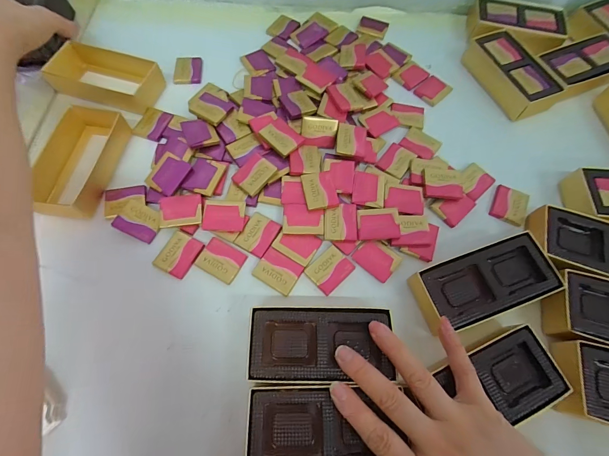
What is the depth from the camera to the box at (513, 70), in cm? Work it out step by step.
Edge pixels: (479, 36), (543, 111)
True size parallel to the image plane ~ 12.2 cm
Size in pixels = sqrt((543 - 479)**2 + (111 - 36)**2) = 99 px
Focal length ~ 320 px
Depth = focal length * true size / size in pixels = 320 * 12.2 / 99 = 39.4 cm
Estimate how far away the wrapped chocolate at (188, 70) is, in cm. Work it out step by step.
Edge pixels: (174, 70), (202, 70)
True size parallel to the image plane ~ 3.5 cm
Size in pixels = 202 - 174 = 28 px
Depth = focal length * true size / size in pixels = 320 * 3.5 / 28 = 40.0 cm
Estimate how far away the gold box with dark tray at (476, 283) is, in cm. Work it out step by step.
Edge pixels: (420, 309), (547, 257)
True size parallel to the image plane ~ 12.4 cm
Size in pixels = sqrt((547 - 420)**2 + (309 - 257)**2) = 137 px
Depth = focal length * true size / size in pixels = 320 * 12.4 / 137 = 29.0 cm
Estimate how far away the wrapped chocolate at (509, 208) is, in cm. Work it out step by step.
Edge pixels: (492, 200), (527, 213)
True size parallel to the image plane ~ 3.9 cm
Size in pixels = sqrt((527 - 492)**2 + (213 - 200)**2) = 37 px
Depth = focal length * true size / size in pixels = 320 * 3.9 / 37 = 33.7 cm
